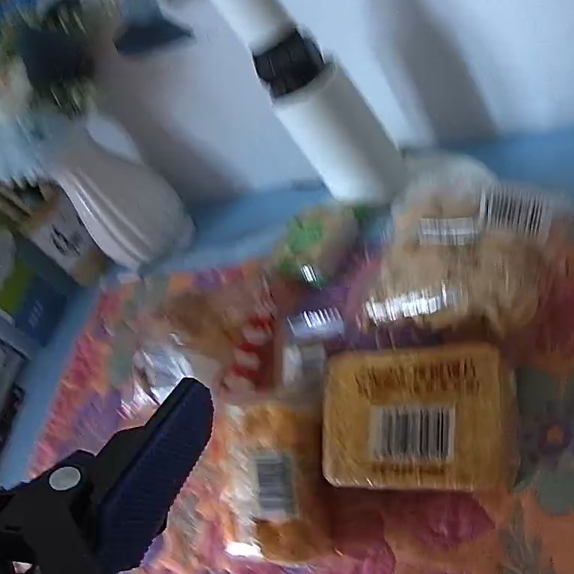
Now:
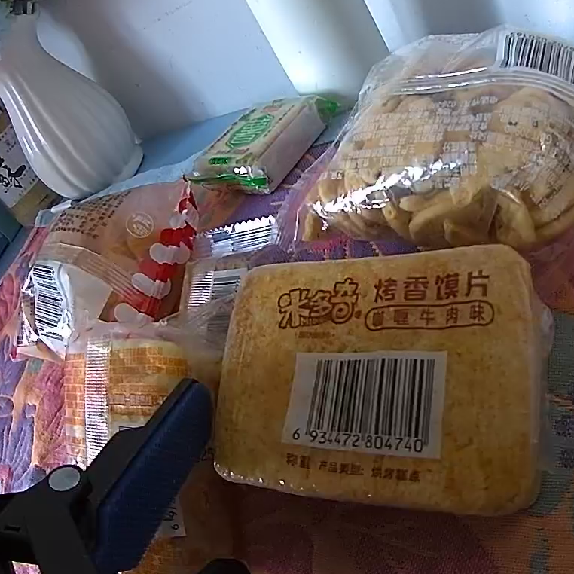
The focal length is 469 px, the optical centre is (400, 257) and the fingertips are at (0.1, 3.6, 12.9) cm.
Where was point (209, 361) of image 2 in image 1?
[313, 414]
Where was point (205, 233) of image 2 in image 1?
[283, 318]
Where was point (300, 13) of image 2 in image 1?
[333, 147]
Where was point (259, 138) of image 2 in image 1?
[315, 246]
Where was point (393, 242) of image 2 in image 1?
[421, 334]
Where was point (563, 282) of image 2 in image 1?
[529, 347]
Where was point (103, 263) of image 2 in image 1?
[210, 346]
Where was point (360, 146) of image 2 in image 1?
[395, 274]
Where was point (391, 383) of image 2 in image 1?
[426, 424]
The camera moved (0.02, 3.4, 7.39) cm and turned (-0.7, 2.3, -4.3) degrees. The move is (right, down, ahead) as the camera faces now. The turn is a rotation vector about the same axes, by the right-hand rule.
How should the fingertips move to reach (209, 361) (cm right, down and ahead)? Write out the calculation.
Match in image 1: (313, 414)
Lens distortion: too large to triangulate
Depth ≈ 11.0 cm
Right of the camera ≈ -4.9 cm
Down from the camera ≈ 2.6 cm
Offset = (right, down, depth) - fingertips = (-4.9, 2.6, 11.0) - (0.1, 3.6, 12.9) = (-5.0, -1.0, -1.9) cm
Between the fingers? maybe
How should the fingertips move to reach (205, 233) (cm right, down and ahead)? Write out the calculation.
Match in image 1: (283, 318)
Lens distortion: significant, but it mostly cancels in the depth
With the camera's turn undone = (283, 318) rotated by (0.7, -2.3, 4.3) degrees = (259, 303)
Parallax in y = 303 - 233 = 70 px
Pixels from centre = 303 - 257 = 46 px
Depth = (focal length × move down - pixels from centre × move ahead) / parallax = (469 × 3.4 - 46 × 7.39) / 70 = (1594.6 - 339.94) / 70 = 1254.66 / 70 = 17.9 cm
Right of the camera ≈ -8.0 cm
Down from the camera ≈ -0.9 cm
Offset = (right, down, depth) - fingertips = (-8.0, -0.9, 17.9) - (0.1, 3.6, 12.9) = (-8.1, -4.5, 5.0) cm
Between the fingers? no
